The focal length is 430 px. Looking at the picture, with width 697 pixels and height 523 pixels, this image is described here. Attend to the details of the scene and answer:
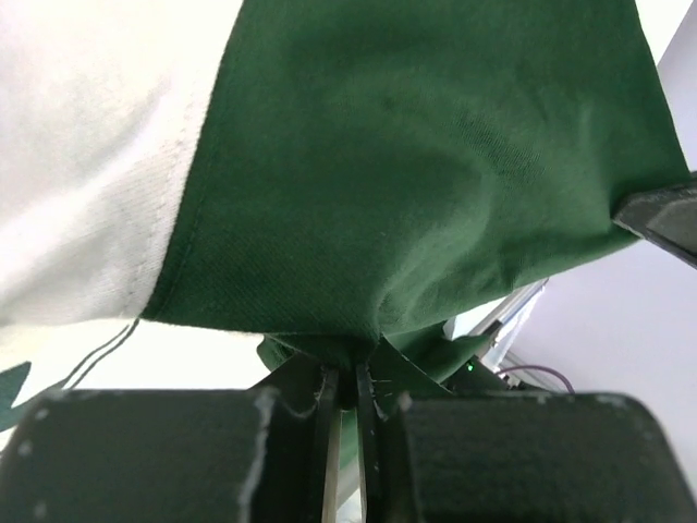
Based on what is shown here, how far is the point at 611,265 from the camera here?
67.8 centimetres

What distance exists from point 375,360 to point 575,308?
2.534 feet

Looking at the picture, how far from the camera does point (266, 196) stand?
10.2 cm

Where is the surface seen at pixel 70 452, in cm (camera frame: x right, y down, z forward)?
(-2.1, 1.4, 3.2)

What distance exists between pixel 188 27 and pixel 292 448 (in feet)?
0.264

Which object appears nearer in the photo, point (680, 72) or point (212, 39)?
point (212, 39)

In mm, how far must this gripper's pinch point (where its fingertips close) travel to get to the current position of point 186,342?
57

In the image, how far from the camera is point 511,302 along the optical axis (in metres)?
0.619

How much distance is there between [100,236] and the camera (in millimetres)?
87

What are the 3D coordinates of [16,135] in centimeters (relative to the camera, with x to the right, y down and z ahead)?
(-5.9, -2.3, 7.4)

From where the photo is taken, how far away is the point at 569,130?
17.4 centimetres

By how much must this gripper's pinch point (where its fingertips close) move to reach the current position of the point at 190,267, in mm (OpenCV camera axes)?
(-36, -17, -51)

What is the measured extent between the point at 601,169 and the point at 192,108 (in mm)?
171

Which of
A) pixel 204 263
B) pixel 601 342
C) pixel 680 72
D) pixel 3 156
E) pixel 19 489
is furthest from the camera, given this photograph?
pixel 601 342

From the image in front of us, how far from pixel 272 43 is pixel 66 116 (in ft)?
0.143

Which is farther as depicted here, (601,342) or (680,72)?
(601,342)

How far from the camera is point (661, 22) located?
1.324 ft

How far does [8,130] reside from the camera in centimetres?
7.4

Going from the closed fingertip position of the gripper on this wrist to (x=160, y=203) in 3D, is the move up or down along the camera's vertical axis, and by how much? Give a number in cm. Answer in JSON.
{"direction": "up", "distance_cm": 3.1}

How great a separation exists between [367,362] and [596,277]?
73.2 centimetres

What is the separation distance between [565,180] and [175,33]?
156 millimetres

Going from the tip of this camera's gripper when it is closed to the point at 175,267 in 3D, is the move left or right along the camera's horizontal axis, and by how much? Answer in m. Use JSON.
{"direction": "left", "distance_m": 0.039}

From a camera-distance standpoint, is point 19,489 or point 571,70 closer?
point 19,489

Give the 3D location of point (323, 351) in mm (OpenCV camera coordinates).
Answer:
(-7, 21, 102)

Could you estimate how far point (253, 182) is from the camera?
0.099 meters

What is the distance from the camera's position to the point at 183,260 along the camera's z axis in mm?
97

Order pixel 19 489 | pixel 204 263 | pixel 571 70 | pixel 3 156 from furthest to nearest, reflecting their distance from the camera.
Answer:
1. pixel 571 70
2. pixel 204 263
3. pixel 3 156
4. pixel 19 489
